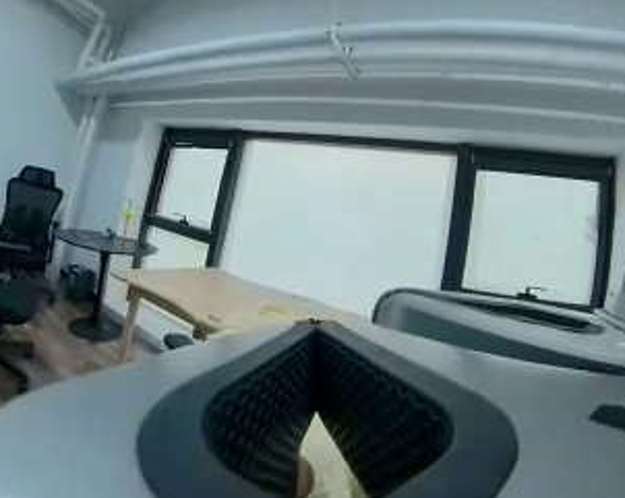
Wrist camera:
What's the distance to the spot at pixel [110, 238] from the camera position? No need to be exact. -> 241 cm
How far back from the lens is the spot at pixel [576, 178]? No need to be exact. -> 160 cm
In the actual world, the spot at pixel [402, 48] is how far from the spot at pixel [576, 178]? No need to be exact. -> 139 cm
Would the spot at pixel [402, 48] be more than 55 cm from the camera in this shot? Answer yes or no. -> yes
